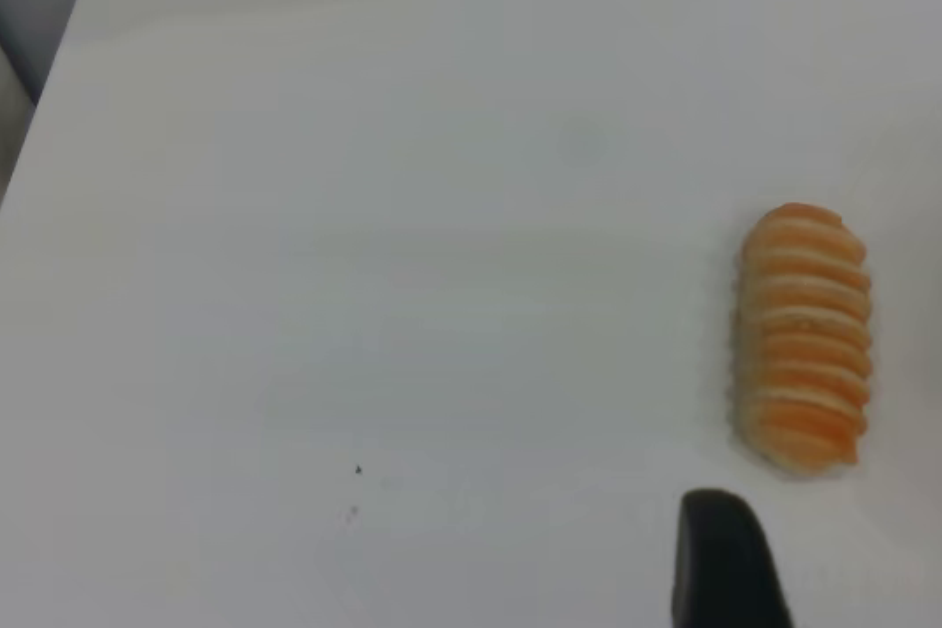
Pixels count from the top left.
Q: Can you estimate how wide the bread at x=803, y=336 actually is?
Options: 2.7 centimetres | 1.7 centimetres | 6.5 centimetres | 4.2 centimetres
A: 6.5 centimetres
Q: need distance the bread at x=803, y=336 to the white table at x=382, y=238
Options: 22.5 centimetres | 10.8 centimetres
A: 22.5 centimetres
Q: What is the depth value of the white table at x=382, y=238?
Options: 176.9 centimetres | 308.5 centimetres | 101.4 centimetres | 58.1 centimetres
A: 58.1 centimetres
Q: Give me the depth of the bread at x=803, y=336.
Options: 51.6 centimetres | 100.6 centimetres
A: 51.6 centimetres
